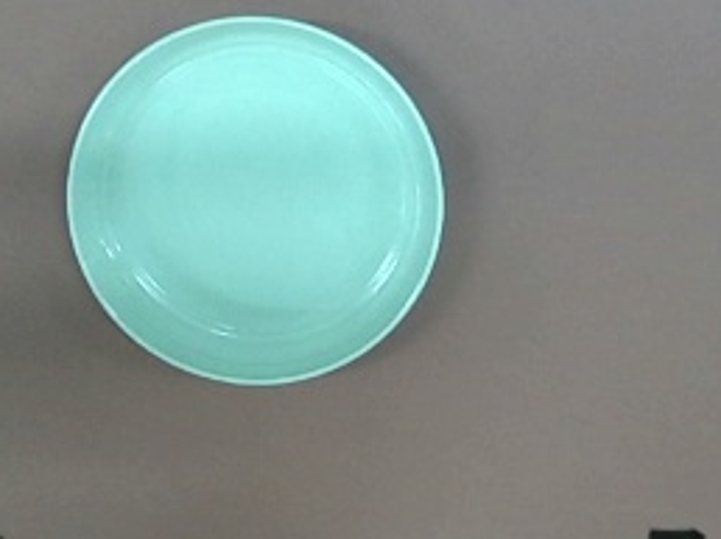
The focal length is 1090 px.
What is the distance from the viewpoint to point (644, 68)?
56.8 cm

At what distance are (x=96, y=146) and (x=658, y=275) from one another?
1.025ft

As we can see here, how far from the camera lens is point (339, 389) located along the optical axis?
0.622 m

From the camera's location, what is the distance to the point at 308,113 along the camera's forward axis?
579 mm

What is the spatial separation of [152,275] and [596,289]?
245mm

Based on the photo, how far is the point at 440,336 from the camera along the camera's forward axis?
612mm

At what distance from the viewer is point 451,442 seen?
0.628 meters

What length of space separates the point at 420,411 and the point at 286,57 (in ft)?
0.700

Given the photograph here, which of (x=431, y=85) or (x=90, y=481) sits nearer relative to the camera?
(x=431, y=85)

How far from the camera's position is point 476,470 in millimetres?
631

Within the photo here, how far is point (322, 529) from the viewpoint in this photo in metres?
0.645

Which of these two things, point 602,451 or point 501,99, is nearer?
point 501,99

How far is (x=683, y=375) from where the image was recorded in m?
0.612

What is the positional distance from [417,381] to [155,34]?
0.788 ft

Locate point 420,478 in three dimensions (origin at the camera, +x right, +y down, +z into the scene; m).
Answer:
(0.035, 0.119, 0.634)

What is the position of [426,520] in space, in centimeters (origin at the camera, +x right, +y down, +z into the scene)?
(3.8, 14.4, 64.1)

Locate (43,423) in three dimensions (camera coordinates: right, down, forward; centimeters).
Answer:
(-18.1, 8.6, 63.5)

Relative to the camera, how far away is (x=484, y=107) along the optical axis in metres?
0.578

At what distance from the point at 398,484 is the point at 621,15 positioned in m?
0.292

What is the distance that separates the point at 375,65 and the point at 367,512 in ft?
0.856

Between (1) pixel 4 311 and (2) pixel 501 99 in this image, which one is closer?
(2) pixel 501 99
